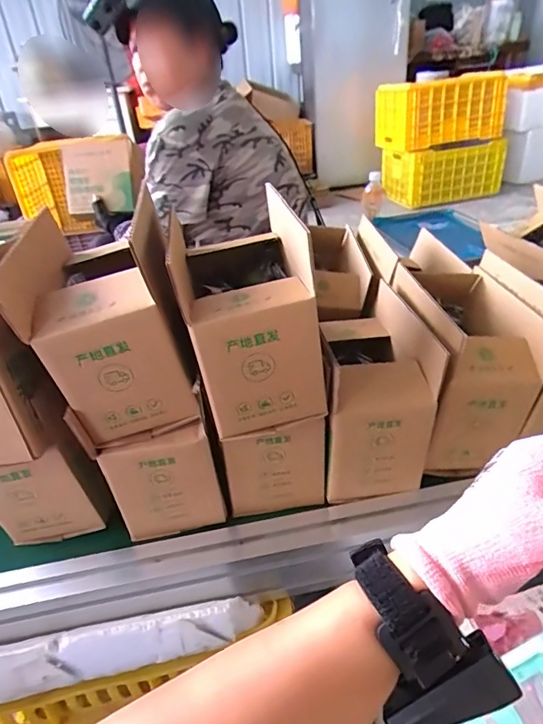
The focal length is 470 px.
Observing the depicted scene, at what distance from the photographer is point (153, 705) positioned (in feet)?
0.761

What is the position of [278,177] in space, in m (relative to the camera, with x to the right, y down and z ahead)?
(0.016, -0.404, 1.034)

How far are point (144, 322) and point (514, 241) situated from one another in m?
0.601

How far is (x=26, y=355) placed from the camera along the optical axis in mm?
395

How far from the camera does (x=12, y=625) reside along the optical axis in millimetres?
457

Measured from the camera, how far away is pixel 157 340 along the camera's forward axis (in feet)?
1.251

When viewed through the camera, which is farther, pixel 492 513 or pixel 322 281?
pixel 322 281

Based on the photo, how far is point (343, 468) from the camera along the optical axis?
48.0 cm

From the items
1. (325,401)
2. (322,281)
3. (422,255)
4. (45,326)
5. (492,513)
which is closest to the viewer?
(492,513)

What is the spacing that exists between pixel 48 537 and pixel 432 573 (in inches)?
16.80

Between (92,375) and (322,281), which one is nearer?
(92,375)

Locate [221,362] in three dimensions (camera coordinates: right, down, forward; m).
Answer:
(-0.041, 0.000, 0.382)

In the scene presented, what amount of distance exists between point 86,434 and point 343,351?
294 millimetres

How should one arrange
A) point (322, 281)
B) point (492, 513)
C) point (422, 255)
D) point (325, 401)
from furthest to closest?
point (422, 255) > point (322, 281) > point (325, 401) > point (492, 513)

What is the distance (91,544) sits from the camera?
502mm

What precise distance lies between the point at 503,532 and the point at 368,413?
0.715 feet

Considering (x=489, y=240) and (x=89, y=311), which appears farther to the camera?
(x=489, y=240)

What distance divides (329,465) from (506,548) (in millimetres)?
260

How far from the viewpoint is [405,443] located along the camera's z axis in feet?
1.522

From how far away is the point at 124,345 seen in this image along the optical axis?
38.0 centimetres

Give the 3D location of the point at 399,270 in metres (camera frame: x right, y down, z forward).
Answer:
(0.153, -0.109, 0.563)

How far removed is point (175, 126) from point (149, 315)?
2.596ft

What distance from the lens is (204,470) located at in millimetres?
459
